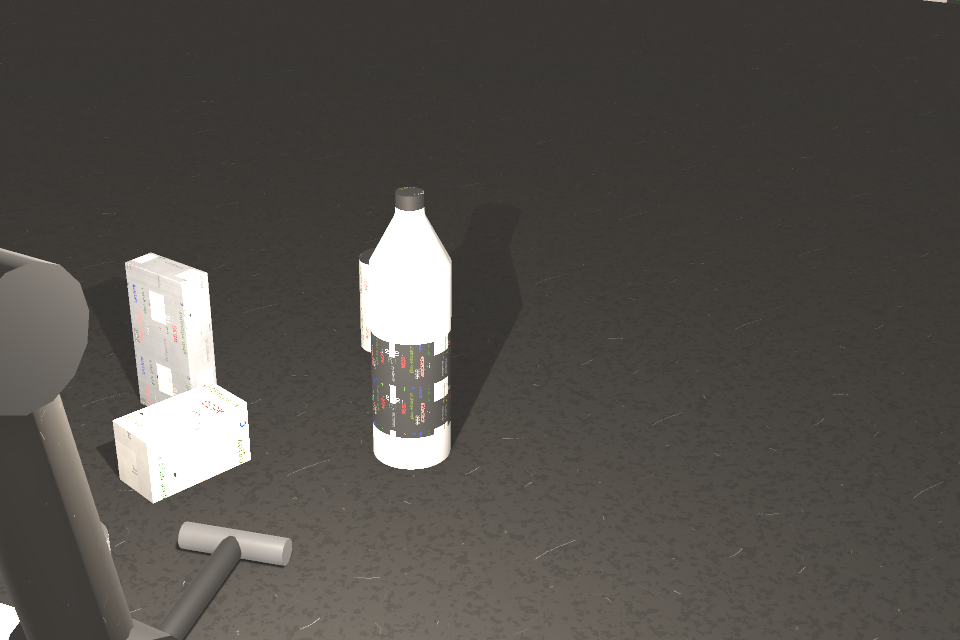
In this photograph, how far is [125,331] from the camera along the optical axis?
1.72 meters

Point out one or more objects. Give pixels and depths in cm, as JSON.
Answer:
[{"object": "box", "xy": [182, 441], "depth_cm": 135.1}, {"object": "hammer", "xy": [218, 567], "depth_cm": 121.3}]

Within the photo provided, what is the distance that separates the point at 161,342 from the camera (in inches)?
58.05

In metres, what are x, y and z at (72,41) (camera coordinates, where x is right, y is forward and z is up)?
(-1.025, 3.207, 0.701)

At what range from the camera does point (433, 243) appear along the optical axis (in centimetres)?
133.3

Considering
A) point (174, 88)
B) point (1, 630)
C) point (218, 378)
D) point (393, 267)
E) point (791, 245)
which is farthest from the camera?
point (174, 88)

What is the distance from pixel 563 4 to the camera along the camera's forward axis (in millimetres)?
3709

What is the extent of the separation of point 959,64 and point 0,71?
2292 millimetres

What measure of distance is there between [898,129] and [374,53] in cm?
126.3

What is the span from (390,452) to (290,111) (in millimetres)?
1422

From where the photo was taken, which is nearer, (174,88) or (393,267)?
(393,267)

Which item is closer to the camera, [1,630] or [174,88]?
[1,630]

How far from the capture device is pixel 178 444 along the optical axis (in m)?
1.35

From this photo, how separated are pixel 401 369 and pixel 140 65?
1902 millimetres

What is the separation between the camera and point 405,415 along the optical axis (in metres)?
1.39

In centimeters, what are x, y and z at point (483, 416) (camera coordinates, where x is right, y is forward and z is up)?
(0.4, 152.8, -11.6)

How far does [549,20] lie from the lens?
11.522 feet

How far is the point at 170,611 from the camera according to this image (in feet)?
3.78
